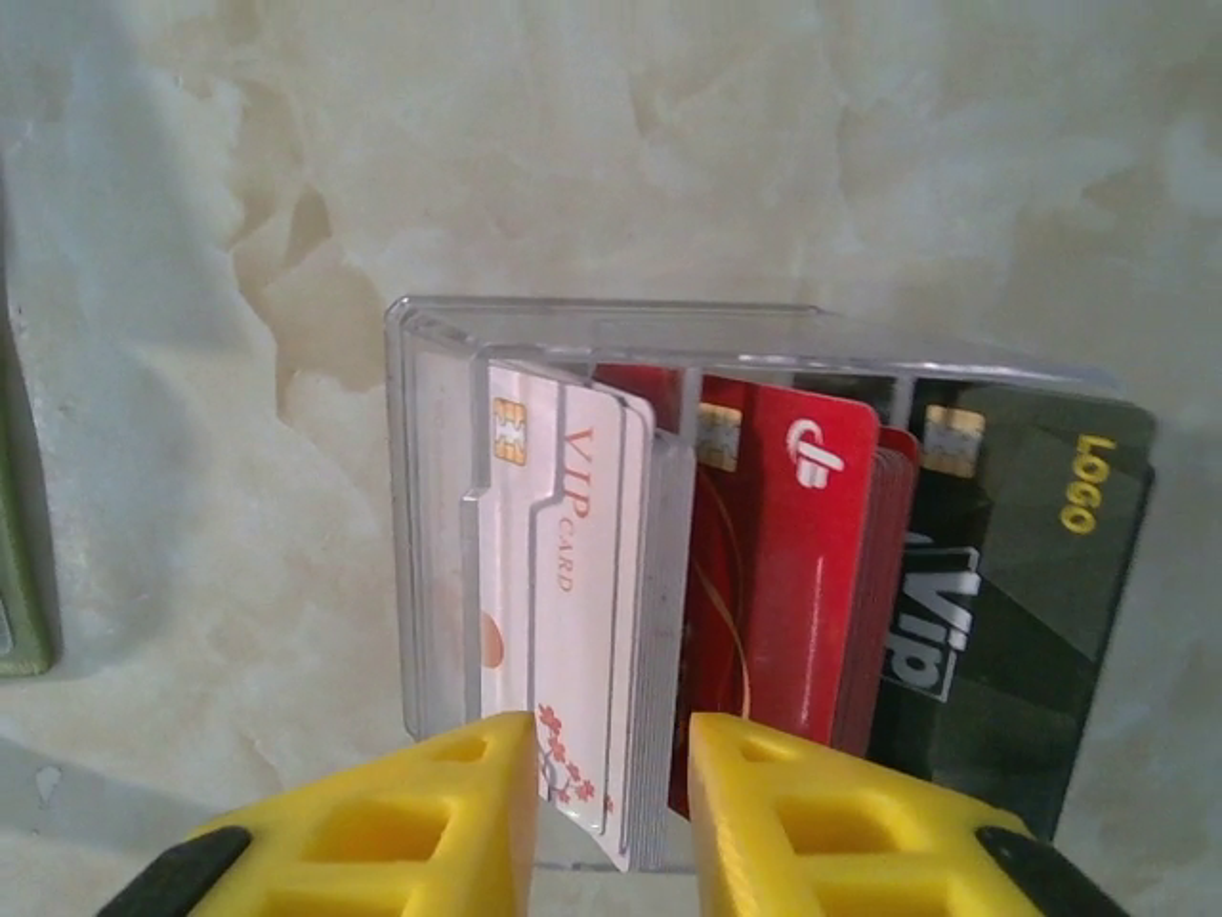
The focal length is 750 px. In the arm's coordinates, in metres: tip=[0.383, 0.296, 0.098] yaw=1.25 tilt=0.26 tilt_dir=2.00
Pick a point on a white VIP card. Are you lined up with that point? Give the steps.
White VIP card: at (575, 554)
Spot straight below the gripper: (571, 611)
Offset right in the image ≈ 0.002 m
Offset up in the image ≈ 0.010 m
Image right, in the arm's axes = (cos(yaw), sin(yaw)) = (cos(1.25), sin(1.25)) = (0.315, 0.949)
Image up, in the arm's axes = (-sin(yaw), cos(yaw)) = (-0.949, 0.315)
Move = offset right × image right + offset up × image up = 0.002 × (0.315, 0.949) + 0.010 × (-0.949, 0.315) = (-0.009, 0.005) m
Goal = tip + move = (0.383, 0.296) + (-0.009, 0.005) = (0.374, 0.301) m
Length of the move = √((-0.009)² + 0.005²) = 0.010 m
Lined up (within 0.02 m)? 0.010 < 0.02, so yes
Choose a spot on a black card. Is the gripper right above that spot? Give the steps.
Black card: at (1012, 554)
Spot straight below the gripper: (571, 611)
Offset right in the image ≈ 0.071 m
Offset up in the image ≈ 0.012 m
Image right, in the arm's axes = (cos(yaw), sin(yaw)) = (cos(1.25), sin(1.25)) = (0.315, 0.949)
Image up, in the arm's axes = (-sin(yaw), cos(yaw)) = (-0.949, 0.315)
Move = offset right × image right + offset up × image up = 0.071 × (0.315, 0.949) + 0.012 × (-0.949, 0.315) = (0.011, 0.071) m
Goal = tip + move = (0.383, 0.296) + (0.011, 0.071) = (0.394, 0.367) m
Length of the move = √(0.011² + 0.071²) = 0.072 m
Lined up (within 0.02 m)? 0.072 ≥ 0.02, so no
